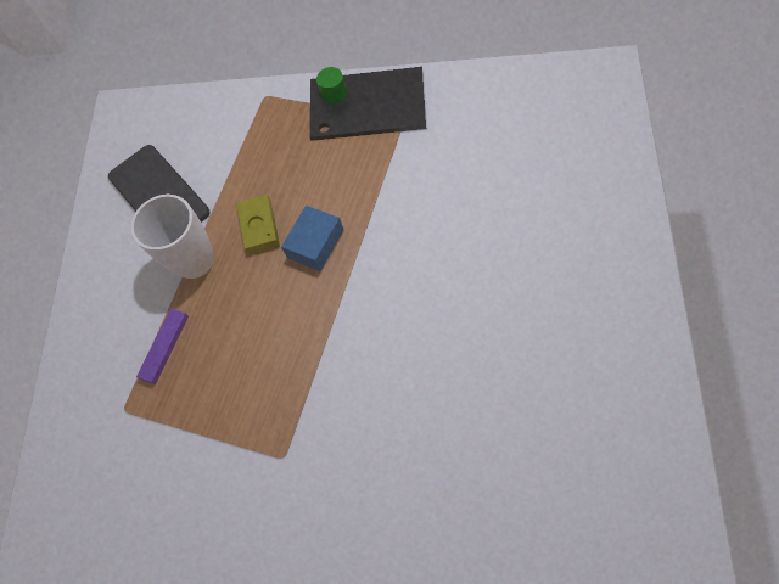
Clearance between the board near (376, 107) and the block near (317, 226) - 12.3 cm
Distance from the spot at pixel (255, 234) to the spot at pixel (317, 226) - 8.6 cm
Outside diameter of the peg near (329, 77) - 3.6 cm
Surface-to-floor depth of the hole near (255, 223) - 0.5 cm
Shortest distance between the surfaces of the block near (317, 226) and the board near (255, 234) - 1.8 cm
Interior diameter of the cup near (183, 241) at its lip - 6.8 cm
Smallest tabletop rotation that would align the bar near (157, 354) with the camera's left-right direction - 70 degrees
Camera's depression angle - 65 degrees
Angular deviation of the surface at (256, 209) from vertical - 89 degrees
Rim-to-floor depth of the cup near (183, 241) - 10.1 cm
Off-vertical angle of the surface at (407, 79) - 90 degrees
